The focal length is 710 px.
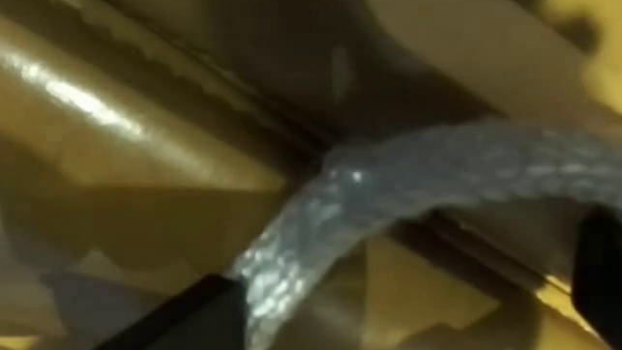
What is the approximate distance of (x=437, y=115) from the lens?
5.87 inches

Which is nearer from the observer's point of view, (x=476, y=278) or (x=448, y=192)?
(x=448, y=192)

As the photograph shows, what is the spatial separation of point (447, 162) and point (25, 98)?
0.083m

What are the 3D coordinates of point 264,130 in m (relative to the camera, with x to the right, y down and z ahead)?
(-0.010, -0.009, 0.148)

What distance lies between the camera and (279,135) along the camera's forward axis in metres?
0.149

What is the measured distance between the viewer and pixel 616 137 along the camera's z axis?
0.467 ft

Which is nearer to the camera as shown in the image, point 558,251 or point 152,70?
point 152,70

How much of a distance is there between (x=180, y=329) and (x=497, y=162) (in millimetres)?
67

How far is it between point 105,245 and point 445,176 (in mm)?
71

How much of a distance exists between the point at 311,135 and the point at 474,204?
0.119ft

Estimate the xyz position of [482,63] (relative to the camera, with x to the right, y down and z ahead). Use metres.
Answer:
(0.034, -0.023, 0.146)

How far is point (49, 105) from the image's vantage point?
0.135 meters

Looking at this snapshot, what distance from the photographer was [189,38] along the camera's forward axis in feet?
0.455

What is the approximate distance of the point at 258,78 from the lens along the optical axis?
0.144m

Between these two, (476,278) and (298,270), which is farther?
(476,278)

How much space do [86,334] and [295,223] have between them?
0.054 m

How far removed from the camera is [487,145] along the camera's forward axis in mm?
140

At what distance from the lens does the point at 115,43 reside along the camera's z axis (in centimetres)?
13.7

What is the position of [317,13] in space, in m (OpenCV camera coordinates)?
(0.001, -0.032, 0.138)

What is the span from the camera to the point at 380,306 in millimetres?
160
